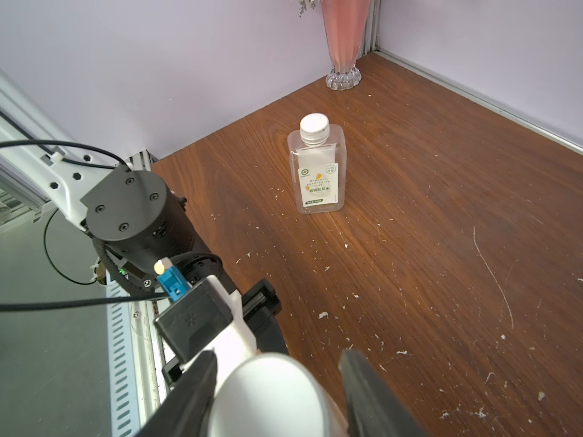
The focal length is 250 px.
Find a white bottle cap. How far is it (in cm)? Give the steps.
Location: (316, 123)
Edges: (314, 113), (315, 146)
Size in pixels = √((315 - 314)² + (146 - 113)²) = 33 px
Actual size ≈ 4.3 cm
Distance = focal length × actual size / size in pixels = 250 × 4.3 / 33 = 32.6 cm
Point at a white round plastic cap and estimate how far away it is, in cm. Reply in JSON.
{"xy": [269, 405], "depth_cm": 7.4}
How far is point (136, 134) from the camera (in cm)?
61.9
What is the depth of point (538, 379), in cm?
27.9
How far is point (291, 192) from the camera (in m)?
0.496
